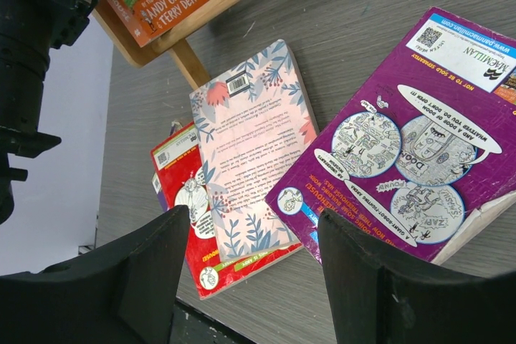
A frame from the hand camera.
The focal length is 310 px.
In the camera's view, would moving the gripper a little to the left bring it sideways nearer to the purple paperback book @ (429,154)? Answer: no
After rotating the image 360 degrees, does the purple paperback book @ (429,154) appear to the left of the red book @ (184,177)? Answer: no
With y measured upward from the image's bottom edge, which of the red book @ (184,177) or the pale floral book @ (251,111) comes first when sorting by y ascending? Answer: the red book
